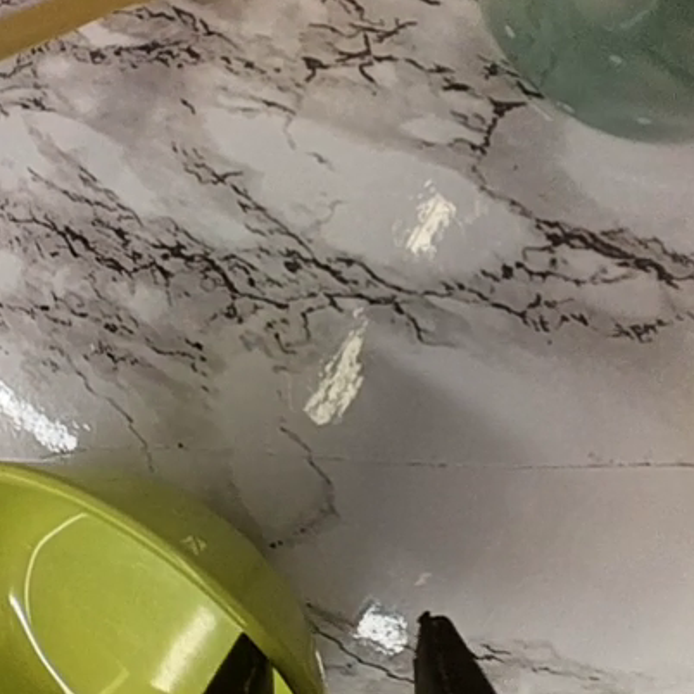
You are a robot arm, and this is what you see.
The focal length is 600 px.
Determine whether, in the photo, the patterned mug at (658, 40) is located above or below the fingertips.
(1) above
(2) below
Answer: 1
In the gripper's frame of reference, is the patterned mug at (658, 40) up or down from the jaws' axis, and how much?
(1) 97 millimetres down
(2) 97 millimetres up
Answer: 2
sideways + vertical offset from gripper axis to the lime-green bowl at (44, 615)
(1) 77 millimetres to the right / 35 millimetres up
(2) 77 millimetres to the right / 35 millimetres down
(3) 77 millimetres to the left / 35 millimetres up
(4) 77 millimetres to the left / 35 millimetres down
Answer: 4
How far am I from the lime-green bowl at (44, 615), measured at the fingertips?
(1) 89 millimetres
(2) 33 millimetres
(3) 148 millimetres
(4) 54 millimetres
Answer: 1
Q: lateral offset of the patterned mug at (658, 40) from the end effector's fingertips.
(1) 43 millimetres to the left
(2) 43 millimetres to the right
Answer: 2
